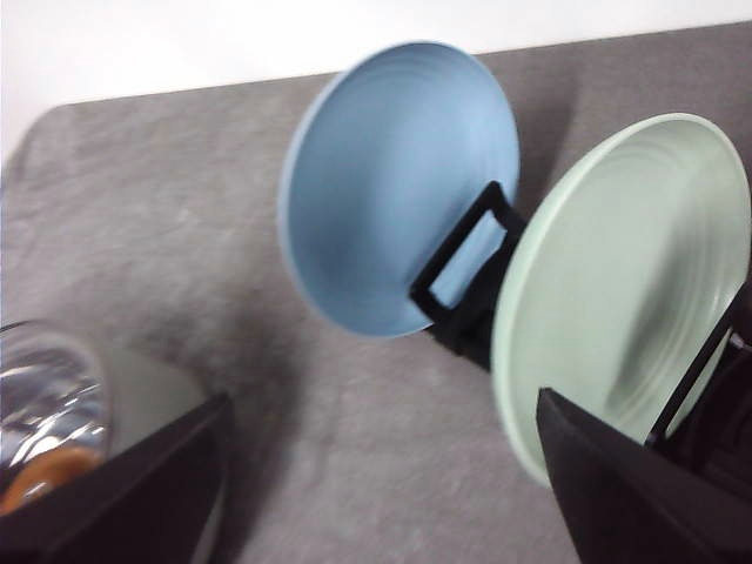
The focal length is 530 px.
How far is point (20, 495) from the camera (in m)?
0.382
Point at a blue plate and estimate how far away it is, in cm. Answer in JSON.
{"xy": [408, 134], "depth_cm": 36.7}
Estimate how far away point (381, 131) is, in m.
0.354
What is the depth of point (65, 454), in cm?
40.6
